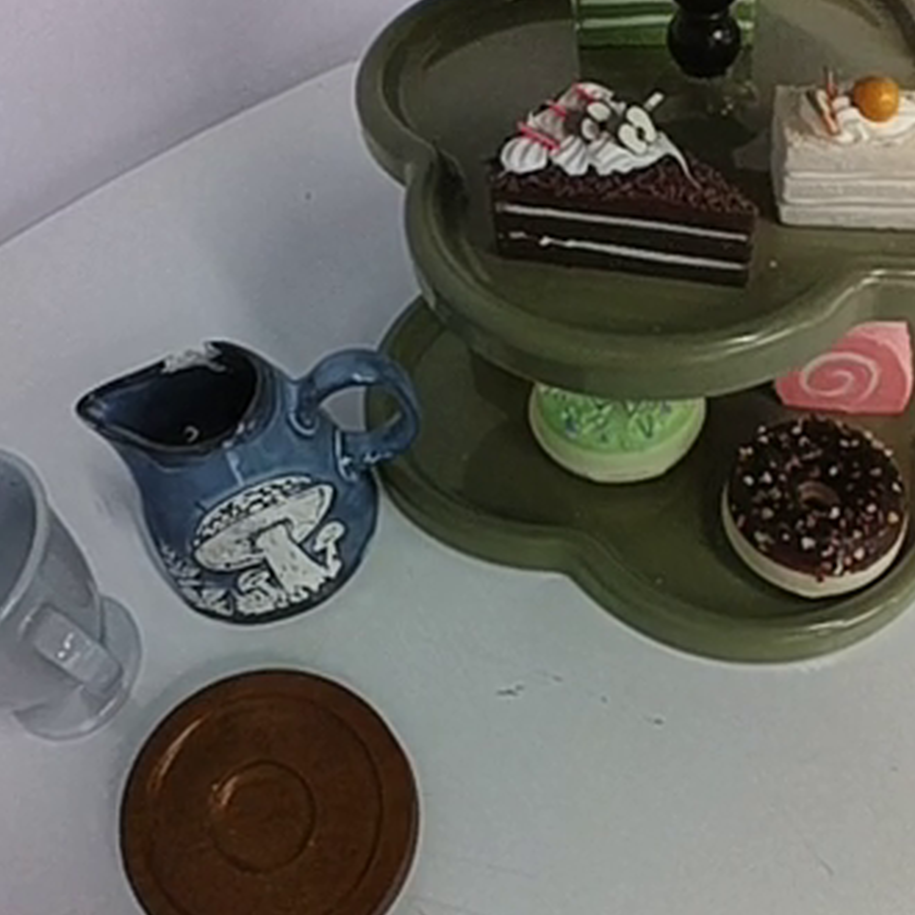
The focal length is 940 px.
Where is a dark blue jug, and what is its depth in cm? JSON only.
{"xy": [245, 486], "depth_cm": 31.4}
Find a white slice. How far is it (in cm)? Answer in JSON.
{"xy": [888, 153], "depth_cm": 22.5}
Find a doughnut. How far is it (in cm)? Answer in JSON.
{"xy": [813, 500], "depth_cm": 32.1}
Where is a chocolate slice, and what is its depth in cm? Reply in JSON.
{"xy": [622, 181], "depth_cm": 23.1}
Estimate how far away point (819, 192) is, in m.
0.240
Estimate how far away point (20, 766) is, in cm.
33.8
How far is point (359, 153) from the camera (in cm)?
51.5
